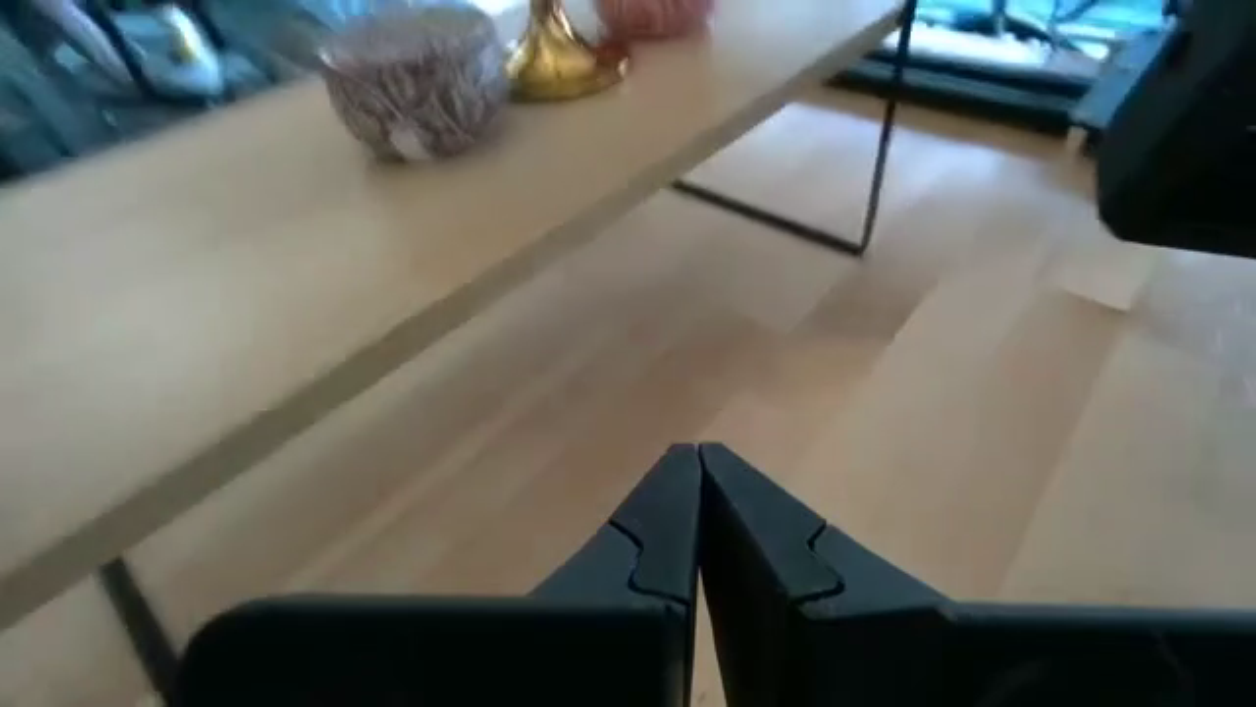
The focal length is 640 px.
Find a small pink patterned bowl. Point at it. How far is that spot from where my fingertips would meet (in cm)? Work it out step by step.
Where the fingertips would meet: at (693, 471), depth ≈ 11.0 cm
Small pink patterned bowl: at (413, 61), depth ≈ 20.2 cm
Forward = object depth - fingertip depth = 20.2 - 11.0 = 9.2 cm
Right of the fingertips ≈ -8.1 cm
Down from the fingertips ≈ -11.4 cm
Distance = sqrt(forward^2 + right^2 + down^2) = sqrt(9.2^2 + (-8.1)^2 + (-11.4)^2) = 16.7 cm
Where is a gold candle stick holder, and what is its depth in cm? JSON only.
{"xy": [560, 67], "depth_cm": 26.4}
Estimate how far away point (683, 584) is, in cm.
6.1
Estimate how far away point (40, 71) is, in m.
2.213
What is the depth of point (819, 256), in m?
0.415
